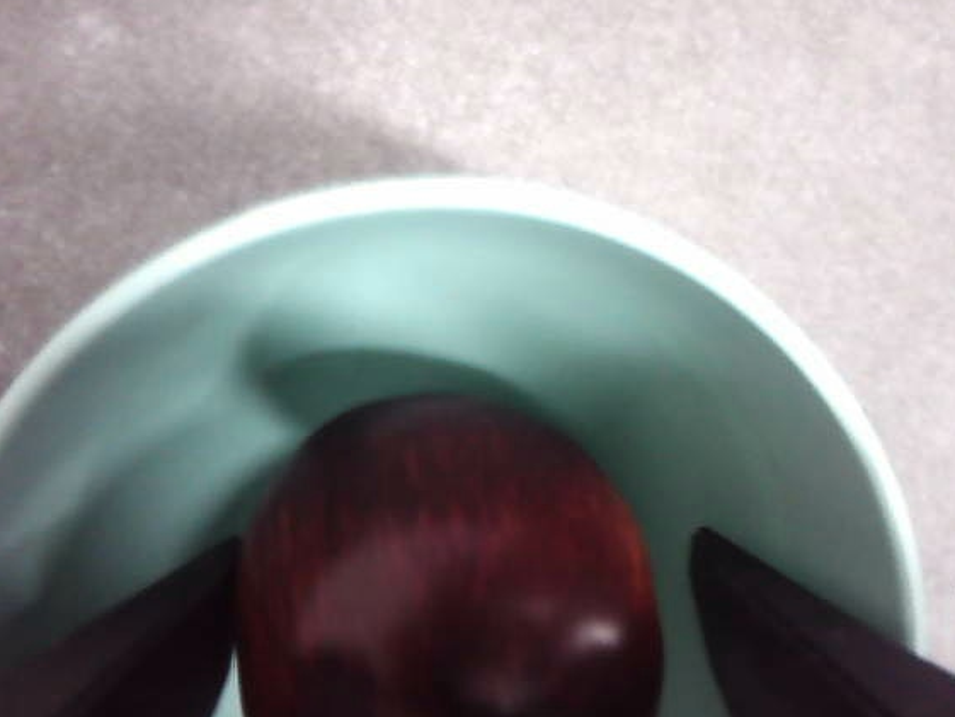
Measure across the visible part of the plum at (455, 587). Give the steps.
Physical size ≈ 5.3 cm
Opposite edges: (239, 587), (654, 587)
Apparent size = 654 − 239 = 415 px
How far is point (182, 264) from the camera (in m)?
0.090
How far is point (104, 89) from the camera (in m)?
0.141
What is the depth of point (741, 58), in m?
0.155
